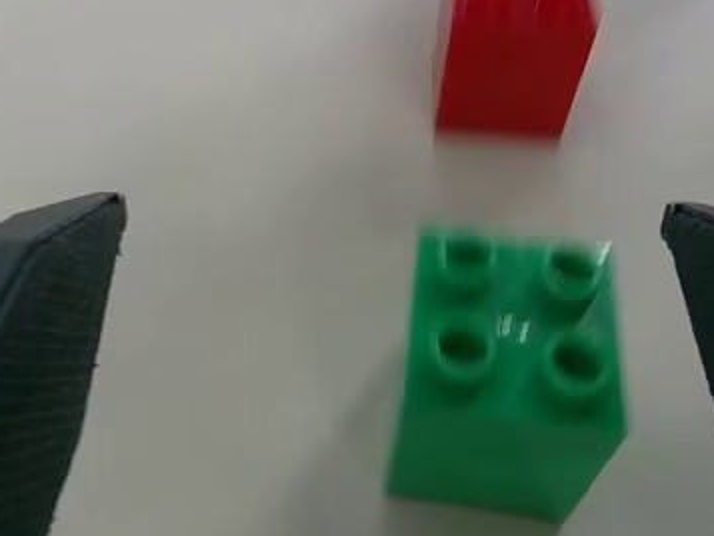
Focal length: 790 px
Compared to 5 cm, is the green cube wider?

no

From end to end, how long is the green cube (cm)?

About 4.5 cm.

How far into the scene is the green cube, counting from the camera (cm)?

11.2 cm, roughly.

